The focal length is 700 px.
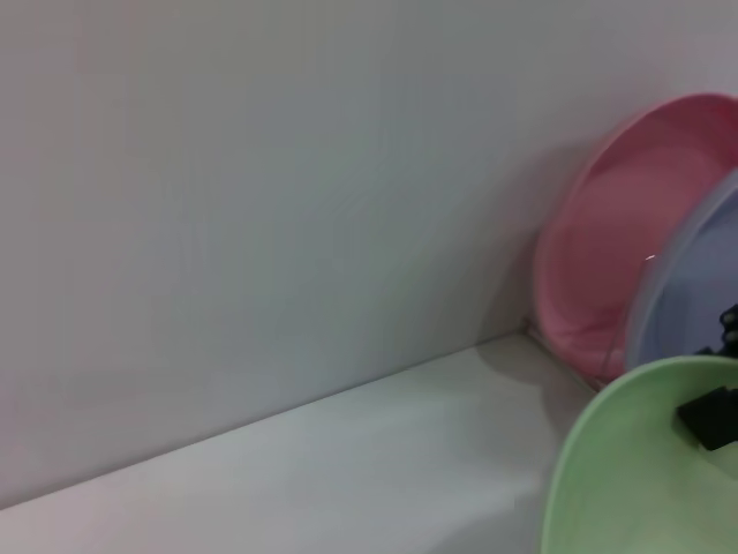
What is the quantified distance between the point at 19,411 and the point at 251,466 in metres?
0.14

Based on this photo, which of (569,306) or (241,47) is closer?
(241,47)

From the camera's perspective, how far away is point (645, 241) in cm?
45.7

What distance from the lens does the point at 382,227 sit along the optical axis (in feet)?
1.34

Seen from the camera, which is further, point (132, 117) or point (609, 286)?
point (609, 286)

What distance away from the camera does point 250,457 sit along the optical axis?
1.427 ft

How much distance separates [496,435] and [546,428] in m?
0.03

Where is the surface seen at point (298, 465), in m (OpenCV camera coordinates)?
(-0.039, 0.113, 0.430)

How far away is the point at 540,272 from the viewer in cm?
42.5

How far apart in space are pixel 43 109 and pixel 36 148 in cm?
1.7

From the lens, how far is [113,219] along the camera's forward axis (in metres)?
0.33

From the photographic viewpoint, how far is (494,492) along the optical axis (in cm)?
41.5

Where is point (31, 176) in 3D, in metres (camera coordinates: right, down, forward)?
(-0.139, -0.044, 0.300)

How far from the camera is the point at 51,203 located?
0.31 meters

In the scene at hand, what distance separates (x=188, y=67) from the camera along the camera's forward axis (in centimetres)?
30.3

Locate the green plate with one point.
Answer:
[629,463]

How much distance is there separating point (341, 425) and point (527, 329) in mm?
171
